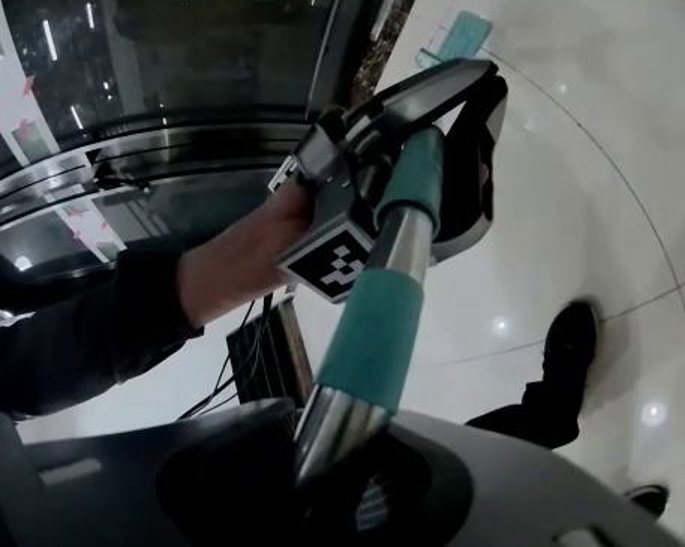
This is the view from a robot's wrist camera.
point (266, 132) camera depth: 92.8 centimeters.
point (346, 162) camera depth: 14.0 centimeters.
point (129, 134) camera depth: 59.3 centimeters.
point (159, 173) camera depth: 81.8 centimeters.
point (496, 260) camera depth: 52.2 centimeters.
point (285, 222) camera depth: 15.9 centimeters.
